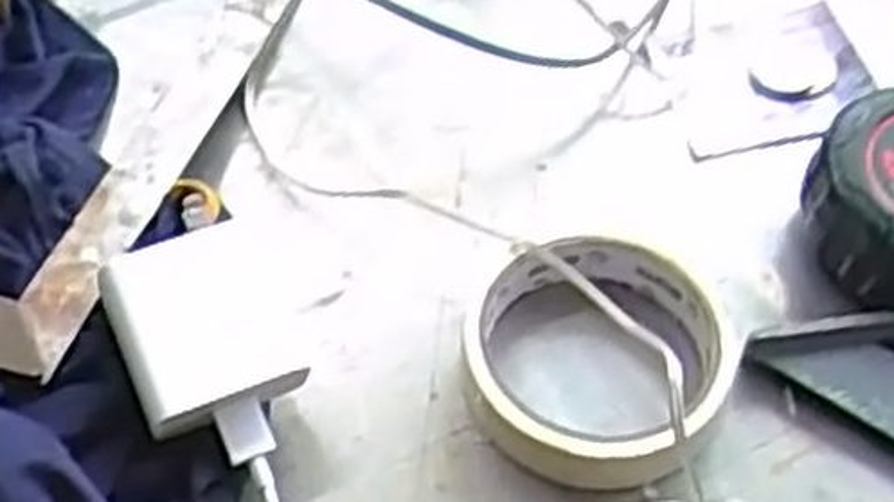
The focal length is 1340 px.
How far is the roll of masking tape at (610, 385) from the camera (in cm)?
45.3
